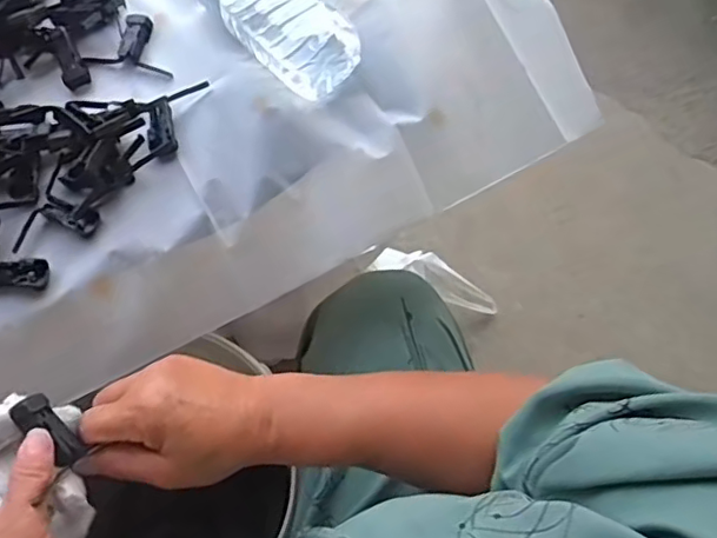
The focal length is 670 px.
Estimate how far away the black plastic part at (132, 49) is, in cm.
57.1
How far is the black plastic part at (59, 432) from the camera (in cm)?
39.0
